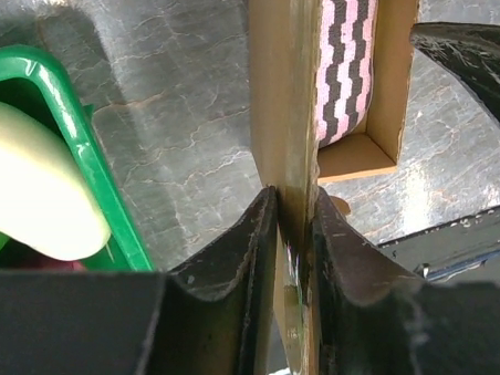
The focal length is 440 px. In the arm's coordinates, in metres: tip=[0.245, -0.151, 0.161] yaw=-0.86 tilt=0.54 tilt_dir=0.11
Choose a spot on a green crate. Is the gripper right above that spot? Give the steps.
Green crate: at (4, 66)
Where the gripper would land: (216, 76)
Error right in the image ≈ -0.100 m
Error up in the image ≈ 0.032 m
Image right, in the arm's axes = (cos(yaw), sin(yaw)) = (cos(-0.86), sin(-0.86)) = (0.652, -0.758)
Image up, in the arm's axes = (-sin(yaw), cos(yaw)) = (0.758, 0.652)
Move = error right × image right + error up × image up = -0.100 × (0.652, -0.758) + 0.032 × (0.758, 0.652) = (-0.041, 0.097) m
Goal = tip + move = (0.245, -0.151) + (-0.041, 0.097) = (0.204, -0.054) m
Distance to move = √((-0.041)² + 0.097²) = 0.105 m
Lined up (within 0.02 m)? 0.105 ≥ 0.02, so no
